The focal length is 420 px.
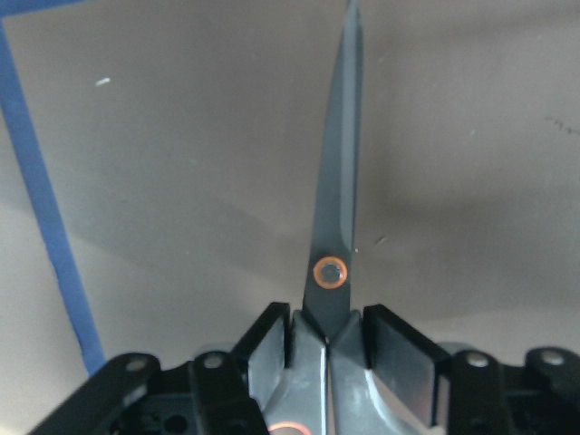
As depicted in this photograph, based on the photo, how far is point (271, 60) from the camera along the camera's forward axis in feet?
0.465

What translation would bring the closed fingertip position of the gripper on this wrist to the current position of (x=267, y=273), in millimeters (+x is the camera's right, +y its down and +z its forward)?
(-23, -17, 2)

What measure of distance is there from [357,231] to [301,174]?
29mm

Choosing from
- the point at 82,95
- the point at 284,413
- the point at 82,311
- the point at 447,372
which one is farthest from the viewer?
the point at 82,311

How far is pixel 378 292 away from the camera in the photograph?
0.160 m

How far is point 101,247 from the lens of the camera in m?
0.162

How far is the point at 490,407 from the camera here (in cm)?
8.3

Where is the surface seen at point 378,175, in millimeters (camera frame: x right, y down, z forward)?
(29, -14, 149)

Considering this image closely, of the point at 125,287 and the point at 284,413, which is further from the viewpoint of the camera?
the point at 125,287

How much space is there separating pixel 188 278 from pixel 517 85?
0.135 metres

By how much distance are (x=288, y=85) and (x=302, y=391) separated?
0.326 feet

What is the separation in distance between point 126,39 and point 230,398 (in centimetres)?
12.0

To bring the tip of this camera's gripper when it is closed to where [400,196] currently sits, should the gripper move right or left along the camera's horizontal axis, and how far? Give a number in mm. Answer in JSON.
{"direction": "right", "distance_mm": 25}

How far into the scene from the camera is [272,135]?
0.485 feet

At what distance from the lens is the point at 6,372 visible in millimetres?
178

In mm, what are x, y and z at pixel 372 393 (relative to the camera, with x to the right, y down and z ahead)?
(23, 53, 127)

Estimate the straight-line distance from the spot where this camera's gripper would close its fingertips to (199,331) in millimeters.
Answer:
52

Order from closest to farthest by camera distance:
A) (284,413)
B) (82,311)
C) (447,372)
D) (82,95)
(447,372) → (284,413) → (82,95) → (82,311)

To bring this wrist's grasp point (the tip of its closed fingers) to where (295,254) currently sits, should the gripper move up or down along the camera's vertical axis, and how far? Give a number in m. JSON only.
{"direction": "up", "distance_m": 0.024}

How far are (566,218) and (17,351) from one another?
0.221 meters

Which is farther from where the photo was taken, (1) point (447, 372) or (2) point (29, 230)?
(2) point (29, 230)

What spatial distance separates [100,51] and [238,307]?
0.342ft

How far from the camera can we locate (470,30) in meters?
0.136

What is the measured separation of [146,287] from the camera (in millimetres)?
165

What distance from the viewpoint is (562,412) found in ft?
0.286

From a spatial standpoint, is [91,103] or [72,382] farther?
[72,382]

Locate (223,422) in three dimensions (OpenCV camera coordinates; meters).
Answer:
(-0.014, 0.039, 0.079)
